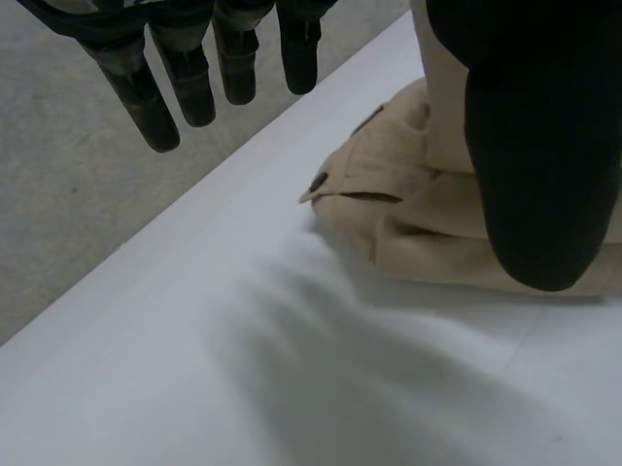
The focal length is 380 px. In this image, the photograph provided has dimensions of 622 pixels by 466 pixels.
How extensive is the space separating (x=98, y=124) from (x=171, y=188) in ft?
0.425

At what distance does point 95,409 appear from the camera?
0.902 feet

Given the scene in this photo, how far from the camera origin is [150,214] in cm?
57.5

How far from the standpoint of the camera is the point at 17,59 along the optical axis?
0.458 m

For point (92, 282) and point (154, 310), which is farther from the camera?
point (92, 282)

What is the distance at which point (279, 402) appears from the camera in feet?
0.652

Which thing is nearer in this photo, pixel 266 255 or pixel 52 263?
pixel 266 255

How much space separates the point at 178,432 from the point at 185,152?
461 millimetres

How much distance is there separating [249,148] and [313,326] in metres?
0.429

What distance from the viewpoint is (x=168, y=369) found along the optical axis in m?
0.265

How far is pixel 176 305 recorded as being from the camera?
330 millimetres

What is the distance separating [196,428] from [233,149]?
19.48 inches

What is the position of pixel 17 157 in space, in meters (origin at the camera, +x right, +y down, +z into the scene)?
(-0.370, -0.099, 0.474)

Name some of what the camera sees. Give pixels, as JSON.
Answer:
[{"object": "button", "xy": [318, 181]}]

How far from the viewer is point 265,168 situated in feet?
1.593

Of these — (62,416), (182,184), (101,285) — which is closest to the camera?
(62,416)

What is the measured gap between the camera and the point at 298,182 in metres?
0.399

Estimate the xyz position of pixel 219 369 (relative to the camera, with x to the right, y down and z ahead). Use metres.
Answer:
(-0.058, 0.084, 0.239)
